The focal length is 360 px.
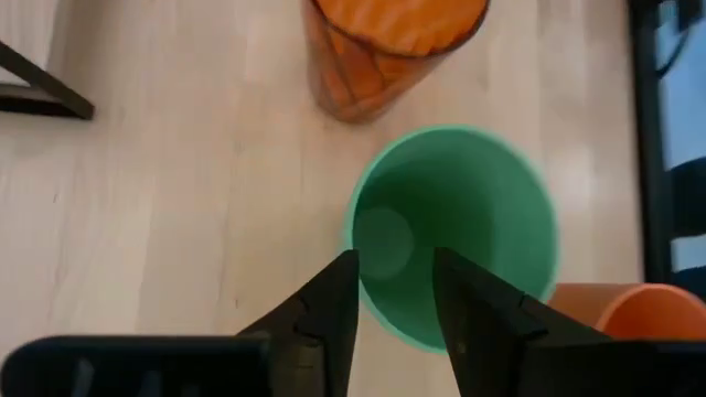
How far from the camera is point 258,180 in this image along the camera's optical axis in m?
0.243

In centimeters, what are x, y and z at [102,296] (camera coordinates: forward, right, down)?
(21.3, -15.3, 5.7)

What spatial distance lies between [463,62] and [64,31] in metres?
0.278

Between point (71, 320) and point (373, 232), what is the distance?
0.630 ft

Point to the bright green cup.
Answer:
[452,243]

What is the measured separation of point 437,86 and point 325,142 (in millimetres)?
103

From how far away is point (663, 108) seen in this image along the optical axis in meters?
0.320

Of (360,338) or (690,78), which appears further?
(690,78)

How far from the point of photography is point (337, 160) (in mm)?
256

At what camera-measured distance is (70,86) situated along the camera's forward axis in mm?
223

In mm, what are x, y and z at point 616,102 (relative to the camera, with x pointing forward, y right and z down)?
(324, 239, -92)

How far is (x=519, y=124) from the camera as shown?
0.972 feet

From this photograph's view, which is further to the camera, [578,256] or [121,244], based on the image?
[578,256]

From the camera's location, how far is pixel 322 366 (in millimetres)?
63

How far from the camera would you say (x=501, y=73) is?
0.298 meters

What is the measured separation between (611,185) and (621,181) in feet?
0.041

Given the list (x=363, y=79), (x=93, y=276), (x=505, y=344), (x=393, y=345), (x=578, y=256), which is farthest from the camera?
(x=578, y=256)

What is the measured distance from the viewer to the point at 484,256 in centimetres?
17.9
